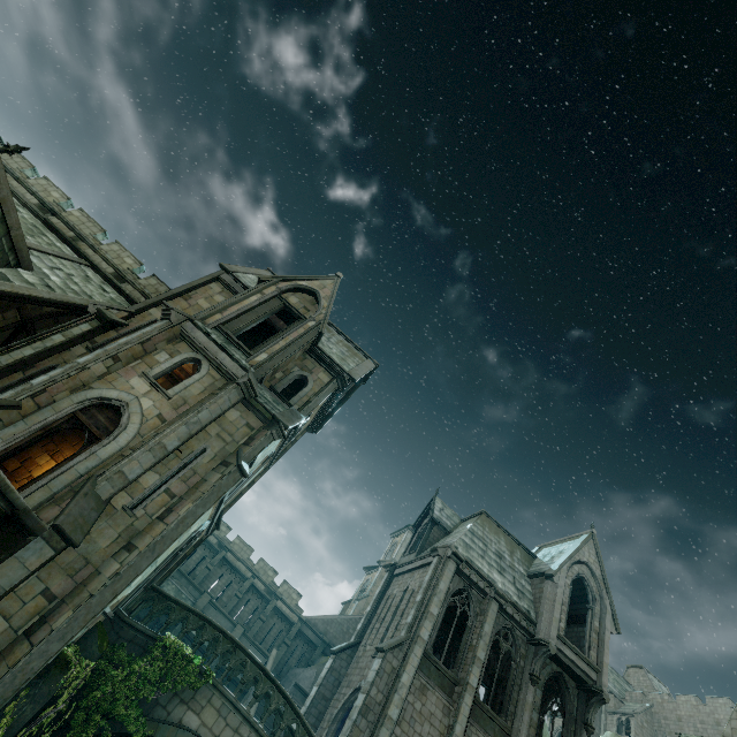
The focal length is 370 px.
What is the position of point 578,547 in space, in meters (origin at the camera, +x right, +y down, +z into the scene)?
(14.59, 12.43, 25.58)

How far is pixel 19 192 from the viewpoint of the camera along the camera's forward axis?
66.4 feet

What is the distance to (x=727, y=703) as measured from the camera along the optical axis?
127ft

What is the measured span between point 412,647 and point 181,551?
1205cm

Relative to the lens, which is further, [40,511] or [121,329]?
[121,329]

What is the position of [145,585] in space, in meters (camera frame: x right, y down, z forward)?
(-8.85, 8.62, 14.63)

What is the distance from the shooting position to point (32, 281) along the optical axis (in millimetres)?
14648

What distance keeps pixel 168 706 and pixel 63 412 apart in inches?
396

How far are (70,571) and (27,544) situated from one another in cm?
164

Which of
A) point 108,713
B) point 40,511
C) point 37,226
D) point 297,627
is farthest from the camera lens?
point 297,627

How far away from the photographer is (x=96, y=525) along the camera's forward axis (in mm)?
11055

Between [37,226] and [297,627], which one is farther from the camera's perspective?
[297,627]

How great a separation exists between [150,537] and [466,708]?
681 inches

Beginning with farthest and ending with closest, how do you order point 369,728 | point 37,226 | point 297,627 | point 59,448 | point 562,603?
point 297,627 → point 562,603 → point 37,226 → point 59,448 → point 369,728

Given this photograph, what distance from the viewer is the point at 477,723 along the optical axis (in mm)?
18156

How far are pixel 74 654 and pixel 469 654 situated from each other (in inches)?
708

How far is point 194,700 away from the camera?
12.2 meters

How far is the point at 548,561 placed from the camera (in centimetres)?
2580

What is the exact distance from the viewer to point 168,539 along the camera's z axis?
11.2 meters

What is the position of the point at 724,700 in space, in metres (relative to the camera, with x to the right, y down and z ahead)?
(37.72, 35.16, 39.00)

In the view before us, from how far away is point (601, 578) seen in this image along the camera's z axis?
25.0 m

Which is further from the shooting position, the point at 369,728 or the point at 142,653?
the point at 369,728

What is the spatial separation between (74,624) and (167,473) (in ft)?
14.4
